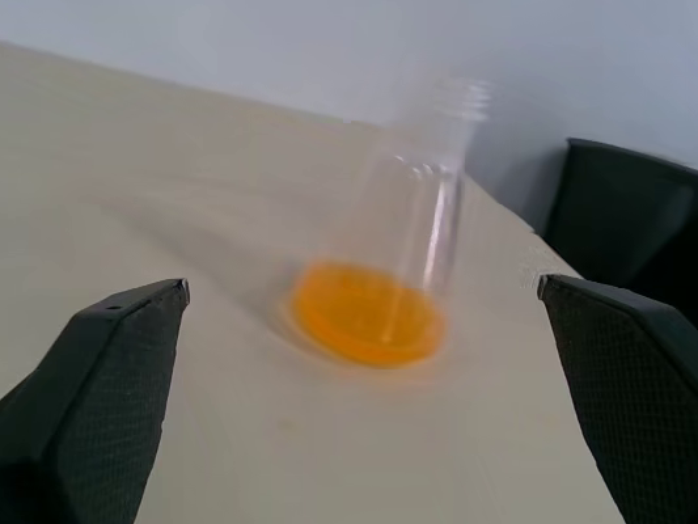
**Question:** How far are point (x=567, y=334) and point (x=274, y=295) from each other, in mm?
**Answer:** 268mm

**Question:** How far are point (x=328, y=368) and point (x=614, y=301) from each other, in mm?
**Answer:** 232mm

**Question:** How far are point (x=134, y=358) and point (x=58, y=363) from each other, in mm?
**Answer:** 13mm

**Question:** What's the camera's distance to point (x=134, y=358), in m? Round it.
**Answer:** 0.08m

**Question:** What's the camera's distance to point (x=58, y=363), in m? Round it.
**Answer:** 0.06m

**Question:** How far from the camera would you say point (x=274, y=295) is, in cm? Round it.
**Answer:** 35cm

